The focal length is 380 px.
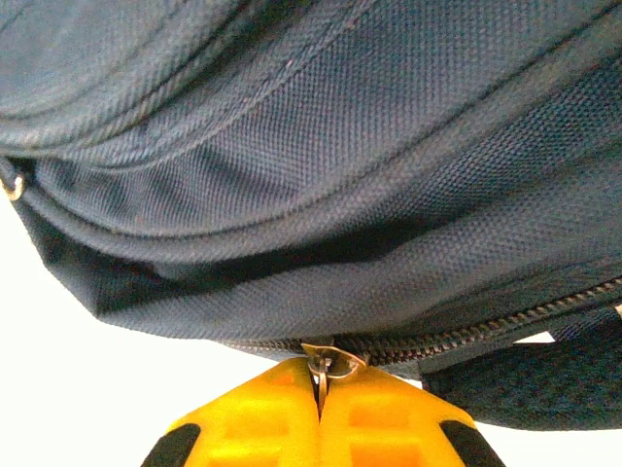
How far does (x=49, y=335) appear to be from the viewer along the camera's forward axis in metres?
0.200

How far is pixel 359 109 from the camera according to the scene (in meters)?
0.071

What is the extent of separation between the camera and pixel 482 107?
65 mm

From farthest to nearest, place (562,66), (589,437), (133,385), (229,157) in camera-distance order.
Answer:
1. (133,385)
2. (589,437)
3. (229,157)
4. (562,66)

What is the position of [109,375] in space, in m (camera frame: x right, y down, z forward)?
(-0.104, 0.072, 0.191)

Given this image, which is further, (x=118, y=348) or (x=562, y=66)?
(x=118, y=348)

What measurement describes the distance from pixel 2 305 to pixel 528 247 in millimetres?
253

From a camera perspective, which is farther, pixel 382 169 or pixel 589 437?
pixel 589 437

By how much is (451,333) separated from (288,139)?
0.068 metres

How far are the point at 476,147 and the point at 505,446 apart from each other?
12.7 centimetres

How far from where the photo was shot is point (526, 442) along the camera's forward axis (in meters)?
0.139

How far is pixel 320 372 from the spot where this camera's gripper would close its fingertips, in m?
0.015

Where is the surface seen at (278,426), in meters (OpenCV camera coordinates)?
(-0.006, 0.032, 0.062)

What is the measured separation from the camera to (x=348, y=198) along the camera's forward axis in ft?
0.248

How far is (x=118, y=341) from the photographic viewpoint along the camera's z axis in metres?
0.188

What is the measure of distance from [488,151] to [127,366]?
190mm

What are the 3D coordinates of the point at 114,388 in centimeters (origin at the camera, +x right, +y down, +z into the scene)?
(-10.1, 7.9, 19.0)

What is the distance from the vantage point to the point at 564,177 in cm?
7.2

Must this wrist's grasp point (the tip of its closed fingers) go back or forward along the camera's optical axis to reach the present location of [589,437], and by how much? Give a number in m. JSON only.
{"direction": "forward", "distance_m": 0.040}

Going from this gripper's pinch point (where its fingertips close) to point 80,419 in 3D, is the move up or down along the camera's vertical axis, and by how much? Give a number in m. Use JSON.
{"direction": "down", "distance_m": 0.062}

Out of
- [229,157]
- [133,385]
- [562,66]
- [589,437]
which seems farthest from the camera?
[133,385]

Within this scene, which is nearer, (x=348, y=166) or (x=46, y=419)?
(x=348, y=166)

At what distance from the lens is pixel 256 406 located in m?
0.069

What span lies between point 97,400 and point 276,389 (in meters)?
0.167

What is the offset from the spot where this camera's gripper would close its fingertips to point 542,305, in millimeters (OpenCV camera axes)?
(59, -16, 6)

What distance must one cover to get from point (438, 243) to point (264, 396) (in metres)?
0.046

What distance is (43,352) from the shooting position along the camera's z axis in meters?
0.201
